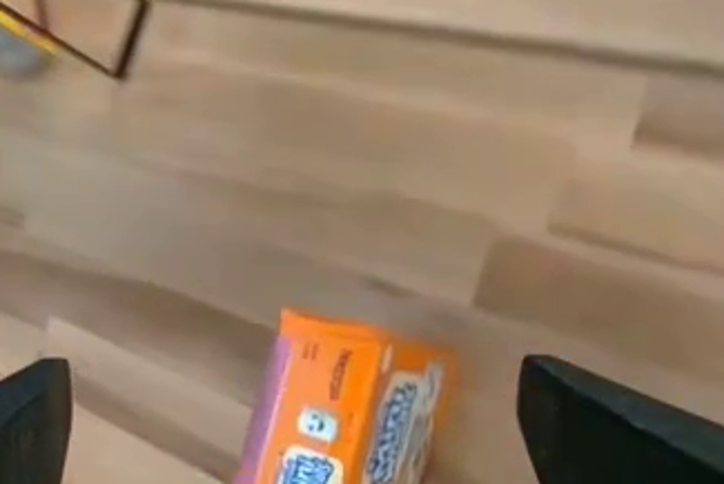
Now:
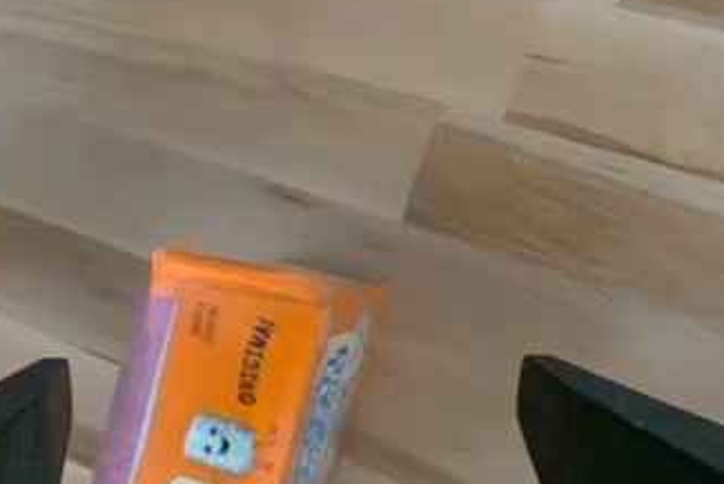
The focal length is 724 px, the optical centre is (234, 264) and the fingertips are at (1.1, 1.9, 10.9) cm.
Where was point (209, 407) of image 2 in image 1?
[312, 401]
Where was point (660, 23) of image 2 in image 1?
[664, 161]
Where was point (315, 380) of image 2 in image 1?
[384, 396]
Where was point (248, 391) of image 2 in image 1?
[335, 392]
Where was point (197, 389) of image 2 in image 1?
[305, 390]
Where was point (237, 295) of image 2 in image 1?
[331, 336]
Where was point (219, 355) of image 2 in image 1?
[318, 370]
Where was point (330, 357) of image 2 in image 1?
[398, 386]
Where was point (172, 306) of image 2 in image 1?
[292, 342]
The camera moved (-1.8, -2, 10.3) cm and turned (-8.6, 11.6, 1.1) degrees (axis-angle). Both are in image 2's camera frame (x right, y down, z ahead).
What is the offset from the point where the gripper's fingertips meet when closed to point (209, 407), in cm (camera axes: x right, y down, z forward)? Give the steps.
In image 1: (312, 401)
Lens distortion: small
Without the rotation = (312, 401) rotated by (8.6, -11.6, -1.1) degrees = (166, 290)
Parallax in y = 290 − 407 = -117 px
Pixels from centre = 290 − 264 = 26 px
Depth = (focal length × move down − pixels from centre × move ahead) ÷ parallax = (724 × (-2) − 26 × 10.3) ÷ (-117) = (-1448 − 267.8) ÷ (-117) = -1715.8 ÷ (-117) = 14.7 cm
Right of the camera = (x − centre x) × depth ÷ focal length = (209 − 234) × 14.7 ÷ 724 = -0.5 cm
Down from the camera = (y − centre y) × depth ÷ focal length = (407 − 264) × 14.7 ÷ 724 = 2.9 cm
Offset = (right, down, depth) − fingertips = (-0.5, 2.9, 14.7) − (1.1, 1.9, 10.9) = (-1.6, 1.0, 3.8) cm
If I closed now, would that point be between the fingertips? no
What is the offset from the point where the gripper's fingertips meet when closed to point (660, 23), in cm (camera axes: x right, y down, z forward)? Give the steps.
In image 1: (664, 161)
Lens distortion: small
Without the rotation = (664, 161) rotated by (8.6, -11.6, -1.1) degrees = (492, 55)
Parallax in x = 492 − 660 = -168 px
Pixels from centre = 492 − 234 = 258 px
Depth = (focal length × move right − pixels from centre × move ahead) ÷ parallax = (724 × (-1.8) − 258 × 10.3) ÷ (-168) = (-1303.2 − 2657.4) ÷ (-168) = -3960.6 ÷ (-168) = 23.6 cm
Right of the camera = (x − centre x) × depth ÷ focal length = (660 − 234) × 23.6 ÷ 724 = 13.9 cm
Down from the camera = (y − centre y) × depth ÷ focal length = (23 − 264) × 23.6 ÷ 724 = -7.9 cm
Offset = (right, down, depth) − fingertips = (13.9, -7.9, 23.6) − (1.1, 1.9, 10.9) = (12.8, -9.8, 12.7) cm
If I closed now, would that point be between the fingertips? no
